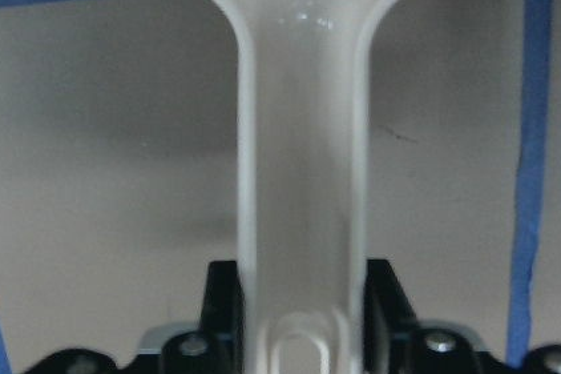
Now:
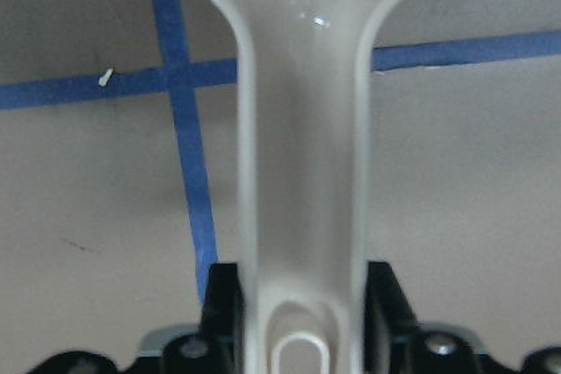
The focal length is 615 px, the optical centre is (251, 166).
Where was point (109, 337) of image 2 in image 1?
[405, 237]
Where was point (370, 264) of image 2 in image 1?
on the gripper
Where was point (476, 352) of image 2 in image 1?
on the gripper
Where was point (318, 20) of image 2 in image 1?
moved
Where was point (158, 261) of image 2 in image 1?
[468, 151]
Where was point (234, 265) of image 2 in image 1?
on the gripper
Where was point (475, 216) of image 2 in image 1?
out of view
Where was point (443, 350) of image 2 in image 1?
on the gripper
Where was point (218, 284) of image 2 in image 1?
on the gripper
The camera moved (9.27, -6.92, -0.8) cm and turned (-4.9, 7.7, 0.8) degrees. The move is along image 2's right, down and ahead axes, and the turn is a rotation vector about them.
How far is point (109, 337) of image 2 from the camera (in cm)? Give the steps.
Match in image 1: (405, 237)
Lens distortion: small
Corrected for the turn = (405, 237) rotated by (4.9, -7.7, -0.8) degrees = (319, 181)
Parallax in x = 319 - 109 = 210 px
Pixels from centre = 319 - 251 = 68 px
Depth = (focal length · move right - pixels from centre · move ahead) / parallax = (615 · 9.27 - 68 · (-0.8)) / 210 = (5701.05 - (-54.4)) / 210 = 5755.45 / 210 = 27.4 cm
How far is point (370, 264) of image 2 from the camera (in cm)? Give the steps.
Match in image 1: it moves with the camera, so can't triangulate
Depth ≈ 14.8 cm
